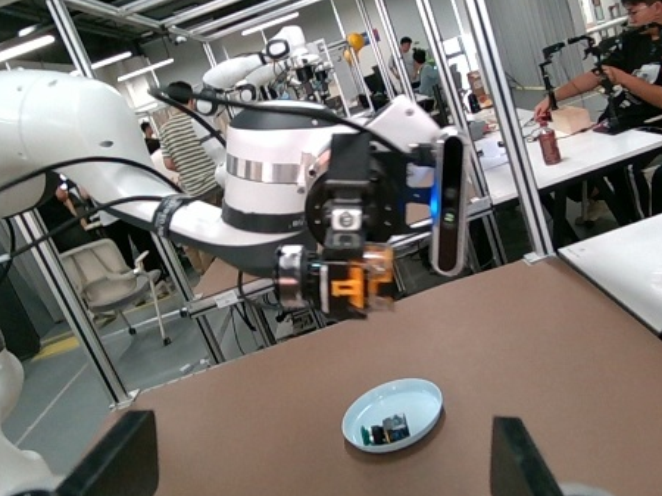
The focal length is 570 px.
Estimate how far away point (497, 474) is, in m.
0.14
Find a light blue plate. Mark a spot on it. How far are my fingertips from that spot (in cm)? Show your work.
Where the fingertips would meet: pixel (329, 427), depth ≈ 16.4 cm
Light blue plate: pixel (414, 398), depth ≈ 102.6 cm
Forward = object depth − fingertip depth = 102.6 − 16.4 = 86.2 cm
Right of the fingertips ≈ 9.6 cm
Down from the fingertips ≈ 26.1 cm
Straight-line distance = √(forward² + right² + down²) = √(86.2² + 9.6² + 26.1²) = 90.6 cm
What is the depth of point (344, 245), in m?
0.43
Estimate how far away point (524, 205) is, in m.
1.43
